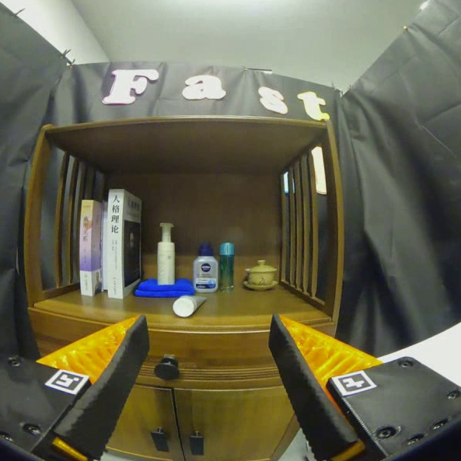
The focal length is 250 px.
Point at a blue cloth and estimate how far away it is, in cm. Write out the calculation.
Pixel: (149, 288)
Edges: (135, 289), (193, 287)
Span in pixels = sqrt((193 - 135)^2 + (289 - 287)^2) = 58 px
Physical span ≈ 13.0 cm
Distance from the camera = focal length * physical span / span in pixels = 250 * 13.0 / 58 = 56.0 cm
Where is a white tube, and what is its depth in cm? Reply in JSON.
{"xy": [187, 304], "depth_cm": 39.6}
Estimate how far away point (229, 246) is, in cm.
60.9
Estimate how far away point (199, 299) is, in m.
0.47
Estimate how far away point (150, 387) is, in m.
0.31
